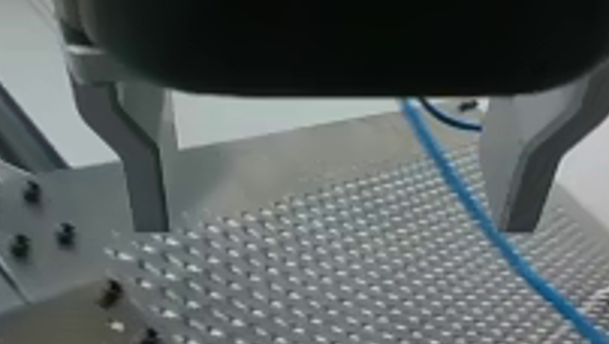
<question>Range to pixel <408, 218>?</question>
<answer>71.5 centimetres</answer>
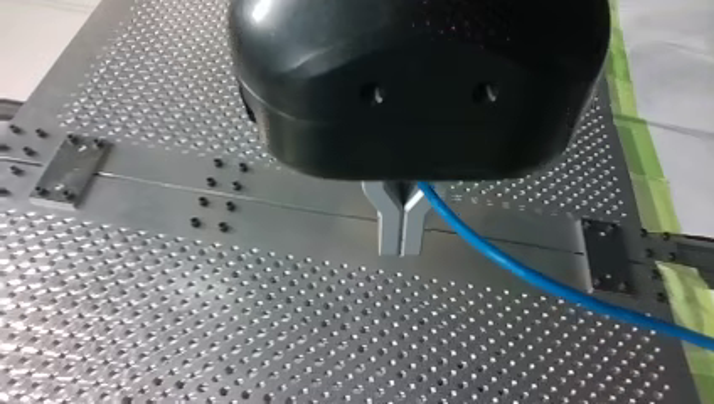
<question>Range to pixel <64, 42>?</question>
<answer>72.4 centimetres</answer>
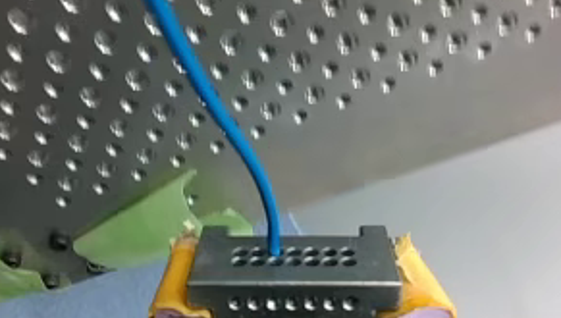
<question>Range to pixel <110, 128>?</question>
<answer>24.5 centimetres</answer>
